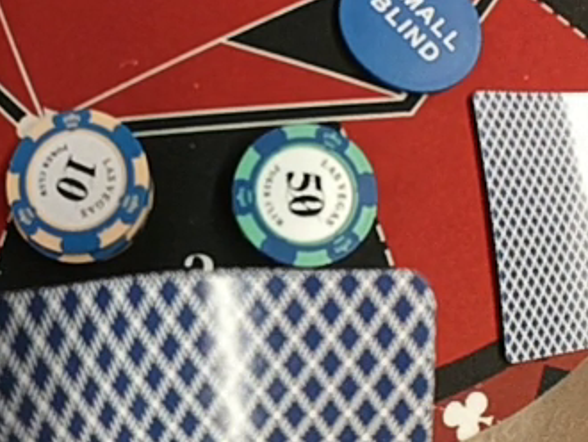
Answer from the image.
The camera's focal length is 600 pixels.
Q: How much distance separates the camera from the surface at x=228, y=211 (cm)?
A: 17cm
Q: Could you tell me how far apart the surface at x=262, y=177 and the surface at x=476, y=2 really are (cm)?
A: 10cm
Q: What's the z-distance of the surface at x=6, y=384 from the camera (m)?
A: 0.05m
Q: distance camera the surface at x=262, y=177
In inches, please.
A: 6in
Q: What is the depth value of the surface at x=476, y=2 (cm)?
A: 19cm
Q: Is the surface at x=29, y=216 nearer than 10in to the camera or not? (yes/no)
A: yes
